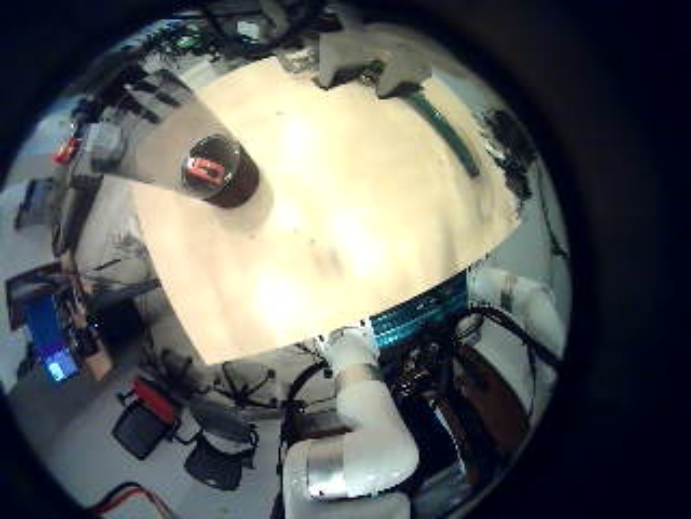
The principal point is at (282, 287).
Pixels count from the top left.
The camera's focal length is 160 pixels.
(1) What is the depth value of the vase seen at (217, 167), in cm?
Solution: approx. 16.9 centimetres
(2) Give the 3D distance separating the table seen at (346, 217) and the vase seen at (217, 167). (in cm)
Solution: approx. 22.7 centimetres
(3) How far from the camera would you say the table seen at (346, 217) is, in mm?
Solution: approx. 270 millimetres
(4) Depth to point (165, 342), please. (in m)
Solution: approx. 1.422 metres
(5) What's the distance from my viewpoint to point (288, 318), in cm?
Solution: approx. 33.7 centimetres
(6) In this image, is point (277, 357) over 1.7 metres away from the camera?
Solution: no
